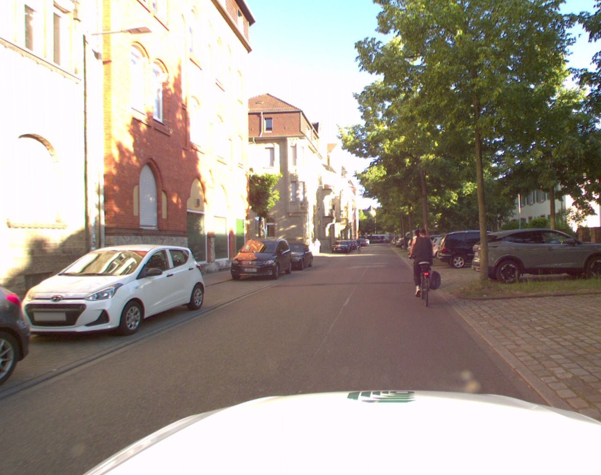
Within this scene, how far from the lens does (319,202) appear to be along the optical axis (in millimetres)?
51746

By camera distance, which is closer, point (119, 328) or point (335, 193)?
point (119, 328)

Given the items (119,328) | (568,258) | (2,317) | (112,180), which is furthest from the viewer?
(112,180)

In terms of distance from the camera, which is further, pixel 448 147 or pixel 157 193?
pixel 157 193

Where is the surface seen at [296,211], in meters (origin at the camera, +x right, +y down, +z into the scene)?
(-0.09, -2.57, 41.99)

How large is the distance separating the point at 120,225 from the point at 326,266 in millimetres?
12754

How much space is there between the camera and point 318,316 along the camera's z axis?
26.4ft

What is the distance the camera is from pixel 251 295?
12.2m

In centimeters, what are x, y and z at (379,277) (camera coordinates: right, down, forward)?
(307, 151, 1549)

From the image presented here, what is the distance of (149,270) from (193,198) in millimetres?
10922

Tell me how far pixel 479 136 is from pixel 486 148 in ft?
9.60

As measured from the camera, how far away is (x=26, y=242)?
34.6ft

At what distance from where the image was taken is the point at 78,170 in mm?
12220

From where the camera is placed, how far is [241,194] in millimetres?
24418

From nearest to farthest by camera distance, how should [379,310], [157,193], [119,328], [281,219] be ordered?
[119,328]
[379,310]
[157,193]
[281,219]

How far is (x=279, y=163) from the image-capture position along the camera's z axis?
42.7 metres

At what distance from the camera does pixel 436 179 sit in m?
21.4

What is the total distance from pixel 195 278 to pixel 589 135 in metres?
18.0

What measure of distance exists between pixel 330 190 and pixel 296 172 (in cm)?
1202

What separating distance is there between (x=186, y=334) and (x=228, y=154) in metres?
16.5

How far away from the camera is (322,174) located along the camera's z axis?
176ft

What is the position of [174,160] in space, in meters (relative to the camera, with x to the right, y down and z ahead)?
(-4.58, -2.86, 16.59)
